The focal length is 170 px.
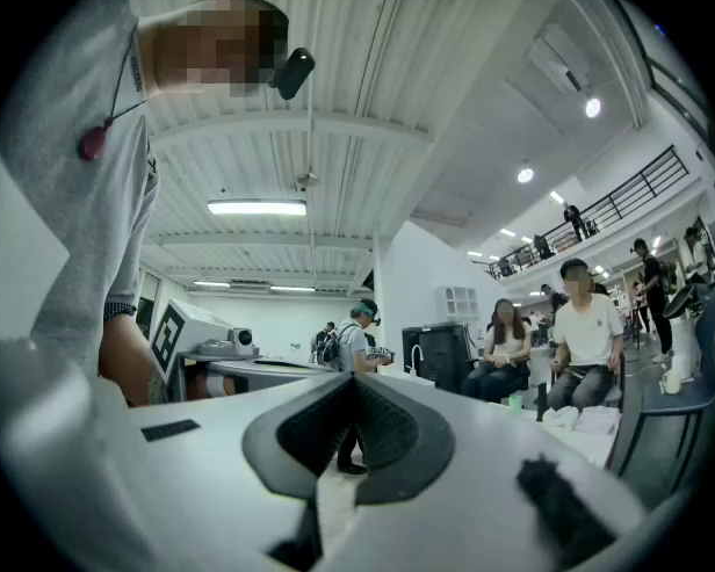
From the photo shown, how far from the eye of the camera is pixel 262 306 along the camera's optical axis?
183.87 inches

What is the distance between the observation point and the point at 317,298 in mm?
5064

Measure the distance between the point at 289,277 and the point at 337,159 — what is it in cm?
327.1

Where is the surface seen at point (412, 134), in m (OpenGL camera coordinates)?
(0.464, 1.280, -1.160)

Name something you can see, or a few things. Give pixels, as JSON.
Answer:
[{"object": "green cup", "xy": [515, 402]}]

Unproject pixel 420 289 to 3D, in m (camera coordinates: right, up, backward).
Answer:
(1.279, -0.071, -3.422)

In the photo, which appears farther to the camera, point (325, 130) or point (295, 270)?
point (295, 270)

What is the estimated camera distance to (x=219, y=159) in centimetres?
129.4

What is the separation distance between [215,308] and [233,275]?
141.2 cm

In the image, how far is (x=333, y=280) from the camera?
441.3 cm

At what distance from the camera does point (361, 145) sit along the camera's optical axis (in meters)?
1.386

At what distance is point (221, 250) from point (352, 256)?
2.750 metres

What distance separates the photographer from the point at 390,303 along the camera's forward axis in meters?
2.315

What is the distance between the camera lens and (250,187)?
1.729 meters

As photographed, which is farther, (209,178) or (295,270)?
(295,270)

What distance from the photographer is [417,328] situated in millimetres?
2229

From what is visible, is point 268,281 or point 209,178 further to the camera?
point 268,281

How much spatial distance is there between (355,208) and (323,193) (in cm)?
49.3
